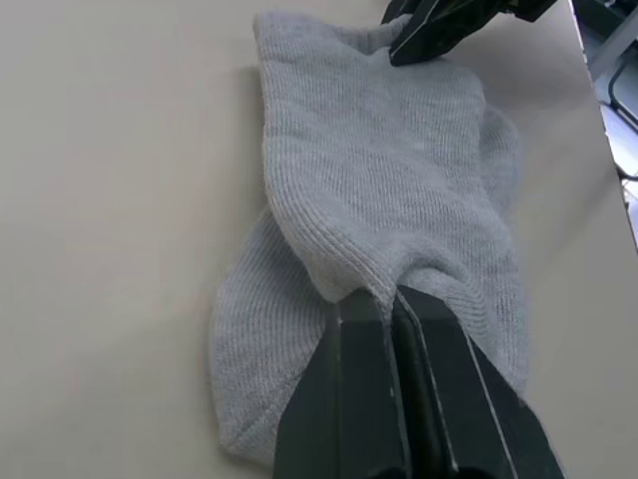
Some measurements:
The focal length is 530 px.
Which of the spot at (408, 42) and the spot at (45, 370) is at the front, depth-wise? The spot at (45, 370).
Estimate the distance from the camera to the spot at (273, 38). 18.7 cm.
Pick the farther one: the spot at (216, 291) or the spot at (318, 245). The spot at (216, 291).
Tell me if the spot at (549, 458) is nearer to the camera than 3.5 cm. No.
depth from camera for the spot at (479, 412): 6.3 cm.
